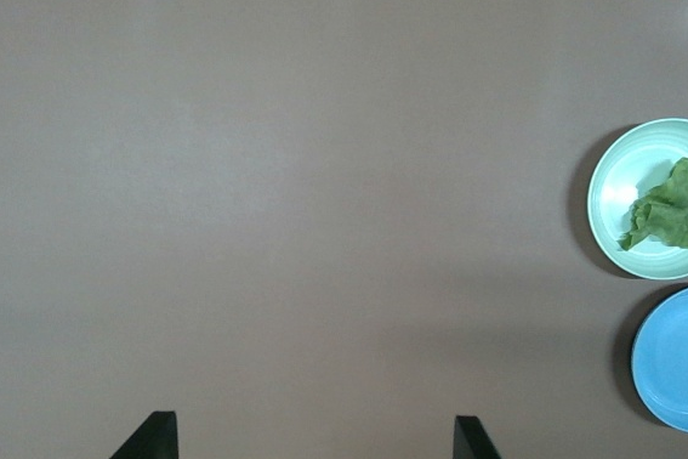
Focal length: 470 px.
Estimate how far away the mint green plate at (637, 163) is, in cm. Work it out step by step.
Real span ≈ 19.6 cm
Edge pixels: (658, 120), (658, 278)
Span in pixels = 278 − 120 = 158 px
Distance from the camera = focal length × real span ÷ span in pixels = 470 × 19.6 ÷ 158 = 58.3 cm
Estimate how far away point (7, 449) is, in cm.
63.3
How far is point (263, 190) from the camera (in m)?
0.599
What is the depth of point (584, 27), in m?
0.579
